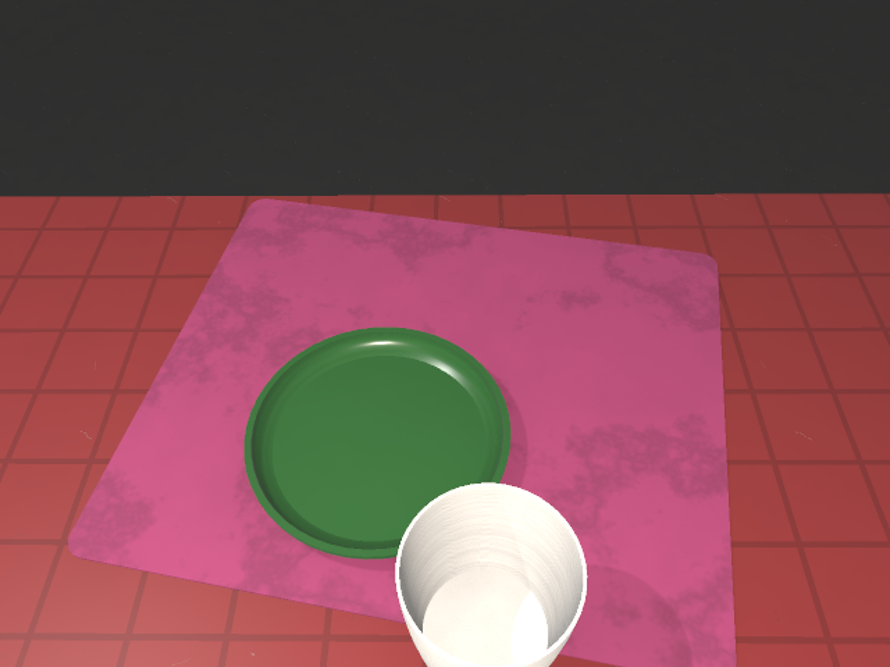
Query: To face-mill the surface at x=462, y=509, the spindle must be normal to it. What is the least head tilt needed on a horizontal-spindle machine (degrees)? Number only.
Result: 3
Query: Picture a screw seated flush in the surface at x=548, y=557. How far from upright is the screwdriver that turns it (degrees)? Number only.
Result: 85
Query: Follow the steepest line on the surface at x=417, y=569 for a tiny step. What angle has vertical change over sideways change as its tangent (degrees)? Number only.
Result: 85
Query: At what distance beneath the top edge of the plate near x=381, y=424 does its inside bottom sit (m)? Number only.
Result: 0.013
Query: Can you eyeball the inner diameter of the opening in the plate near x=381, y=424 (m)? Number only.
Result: 0.156
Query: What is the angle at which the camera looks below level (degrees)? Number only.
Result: 51
